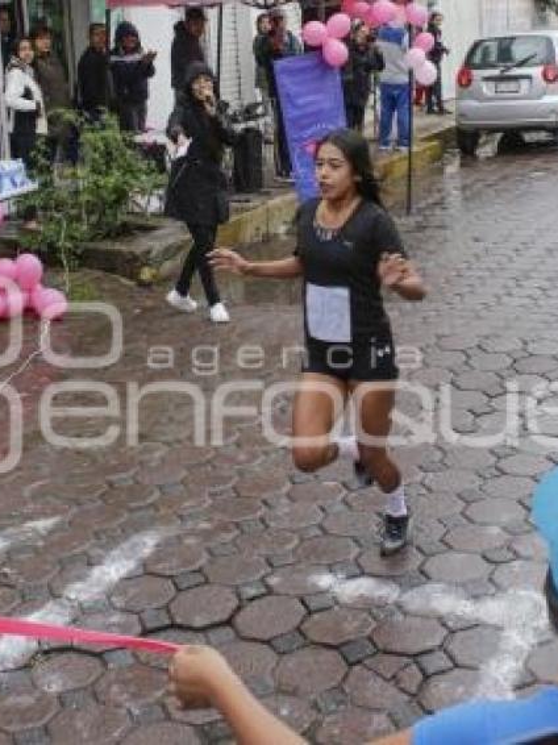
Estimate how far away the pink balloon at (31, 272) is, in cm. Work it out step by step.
Edges: (29, 253), (29, 291)
Actual size ≈ 30.0 cm
Apparent size = 291 - 253 = 38 px
Focal length ≈ 1180 px
Depth = focal length * actual size / apparent size = 1180 * 30.0 / 38 = 931.6 cm
